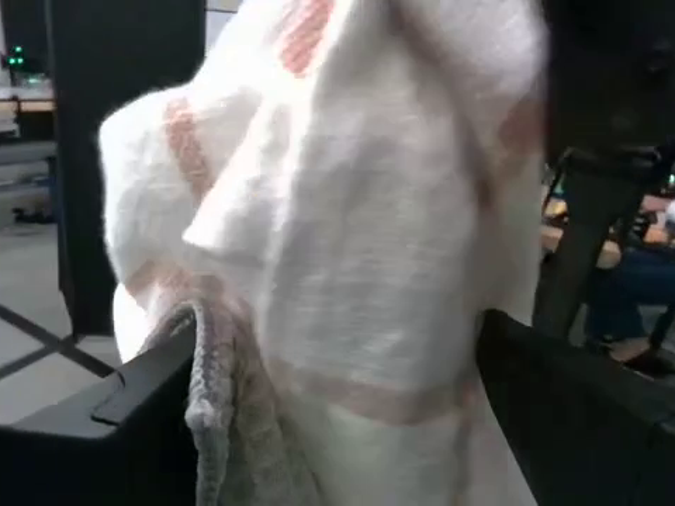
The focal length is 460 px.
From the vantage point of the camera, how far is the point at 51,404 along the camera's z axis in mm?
1680

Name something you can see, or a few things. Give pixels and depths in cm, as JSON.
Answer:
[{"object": "hanging checked towel", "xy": [333, 211], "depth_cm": 8.9}]

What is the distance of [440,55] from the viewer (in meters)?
0.083

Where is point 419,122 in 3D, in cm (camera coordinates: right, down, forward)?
(1.5, -2.4, 8.6)

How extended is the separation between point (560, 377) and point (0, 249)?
3506 mm

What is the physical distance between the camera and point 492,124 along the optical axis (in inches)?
3.56

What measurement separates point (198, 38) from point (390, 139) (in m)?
1.702

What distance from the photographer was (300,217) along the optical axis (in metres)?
0.088

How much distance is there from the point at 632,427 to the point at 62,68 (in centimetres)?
187.2

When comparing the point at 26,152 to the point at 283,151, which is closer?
the point at 283,151

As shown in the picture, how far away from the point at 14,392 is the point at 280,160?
2130 millimetres

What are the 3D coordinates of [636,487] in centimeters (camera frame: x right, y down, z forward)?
(4.0, 3.1, 6.2)

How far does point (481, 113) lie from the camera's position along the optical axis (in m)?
0.089

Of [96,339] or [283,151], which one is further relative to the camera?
[96,339]

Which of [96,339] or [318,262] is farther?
[96,339]

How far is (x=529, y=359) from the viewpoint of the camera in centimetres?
8.5

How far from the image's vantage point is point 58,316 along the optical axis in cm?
222.4

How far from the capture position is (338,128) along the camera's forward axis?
8.5cm
